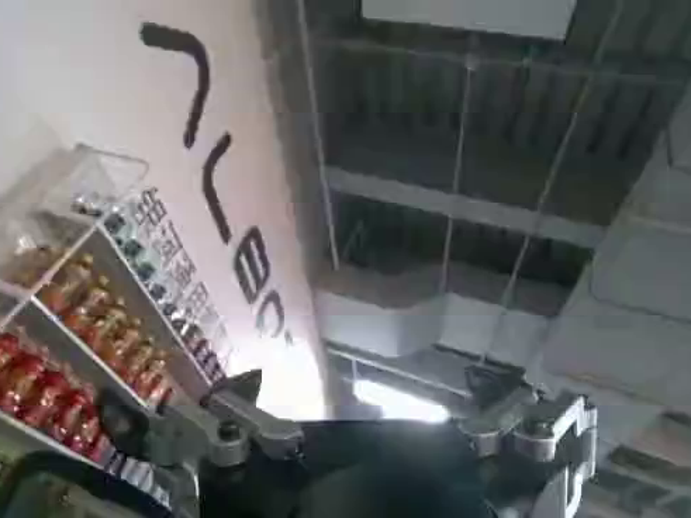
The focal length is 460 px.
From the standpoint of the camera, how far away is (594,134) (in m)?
2.341

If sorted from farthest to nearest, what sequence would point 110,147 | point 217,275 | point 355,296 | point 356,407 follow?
point 356,407 > point 355,296 > point 217,275 > point 110,147

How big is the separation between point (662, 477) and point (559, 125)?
9.909 feet

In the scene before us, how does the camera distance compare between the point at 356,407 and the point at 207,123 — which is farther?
the point at 356,407

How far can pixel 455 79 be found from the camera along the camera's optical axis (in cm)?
244.8

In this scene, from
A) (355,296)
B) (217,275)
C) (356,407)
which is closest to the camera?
(217,275)

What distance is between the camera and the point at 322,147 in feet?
8.431

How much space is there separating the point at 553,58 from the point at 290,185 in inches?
55.29

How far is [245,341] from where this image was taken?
91.83 inches

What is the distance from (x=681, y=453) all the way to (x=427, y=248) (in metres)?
2.165

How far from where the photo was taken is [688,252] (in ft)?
5.298

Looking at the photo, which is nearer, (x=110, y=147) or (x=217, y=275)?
(x=110, y=147)

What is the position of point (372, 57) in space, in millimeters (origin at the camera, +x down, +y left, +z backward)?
(-1134, -150, -2594)

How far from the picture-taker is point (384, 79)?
104.27 inches

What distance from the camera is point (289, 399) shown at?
318.8cm

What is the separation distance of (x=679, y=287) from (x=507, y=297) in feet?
4.048

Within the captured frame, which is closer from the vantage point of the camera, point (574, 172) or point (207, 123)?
point (207, 123)

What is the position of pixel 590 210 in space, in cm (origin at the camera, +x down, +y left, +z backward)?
(-22.9, -115.9, -216.8)

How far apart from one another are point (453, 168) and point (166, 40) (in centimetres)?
157.9

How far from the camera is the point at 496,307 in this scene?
2972 mm

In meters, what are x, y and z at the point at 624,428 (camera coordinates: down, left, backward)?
(0.982, -1.614, -2.623)

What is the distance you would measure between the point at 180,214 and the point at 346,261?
1813mm

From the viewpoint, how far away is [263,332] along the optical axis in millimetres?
2542
